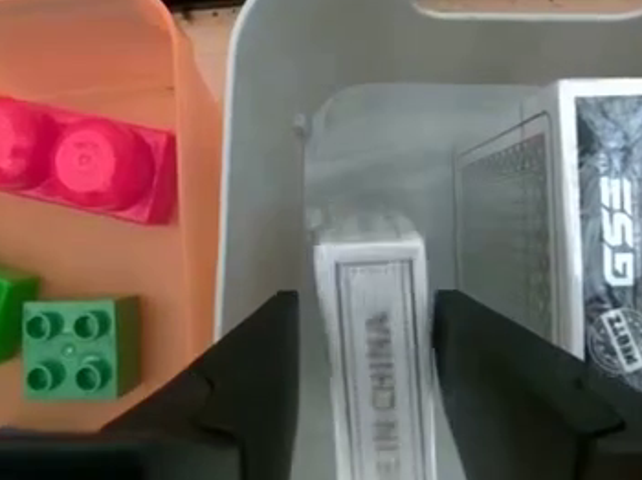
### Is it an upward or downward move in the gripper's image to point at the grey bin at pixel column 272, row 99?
The answer is up.

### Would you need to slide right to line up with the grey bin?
no

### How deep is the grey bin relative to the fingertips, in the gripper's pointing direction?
5.7 cm along the approach axis.

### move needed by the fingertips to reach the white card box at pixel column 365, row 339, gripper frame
The fingertips need to go 0.1 cm to the left, 0.2 cm down and 0.6 cm back.

